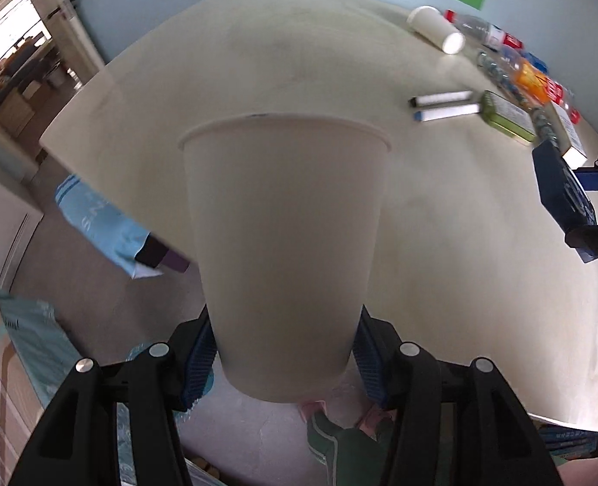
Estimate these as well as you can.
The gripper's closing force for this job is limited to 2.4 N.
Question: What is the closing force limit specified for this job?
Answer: 2.4 N

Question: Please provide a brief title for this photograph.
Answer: Gripper Holding a Paper Cup

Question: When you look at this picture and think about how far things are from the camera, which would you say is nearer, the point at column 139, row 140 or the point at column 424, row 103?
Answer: The point at column 424, row 103.

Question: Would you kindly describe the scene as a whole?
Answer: A two-fingered black gripper holds a plain, light-coloured cup in front of a pale table. Another white cup, some plastic bottles, markers and small boxes lie towards the far side of the table. Part of the floor and a person's feet are visible below.

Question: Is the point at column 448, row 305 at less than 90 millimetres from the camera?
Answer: No.

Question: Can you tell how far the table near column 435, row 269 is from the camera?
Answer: 216 millimetres.

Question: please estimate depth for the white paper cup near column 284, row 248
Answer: 71 millimetres.

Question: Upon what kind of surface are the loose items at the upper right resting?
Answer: A pale tabletop

